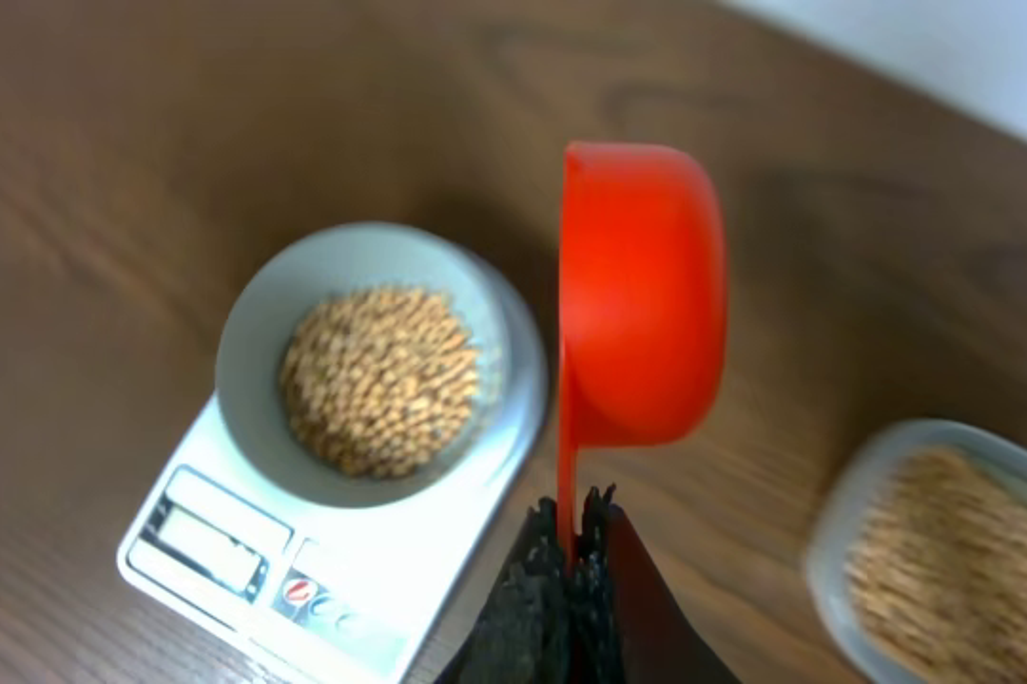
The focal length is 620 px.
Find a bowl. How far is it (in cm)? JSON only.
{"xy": [362, 255], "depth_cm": 28.0}
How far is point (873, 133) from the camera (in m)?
0.383
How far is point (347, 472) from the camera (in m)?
0.282
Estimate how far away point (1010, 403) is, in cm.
35.0
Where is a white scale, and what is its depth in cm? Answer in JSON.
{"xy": [310, 580], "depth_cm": 29.8}
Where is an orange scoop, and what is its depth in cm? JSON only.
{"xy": [641, 228], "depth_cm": 9.9}
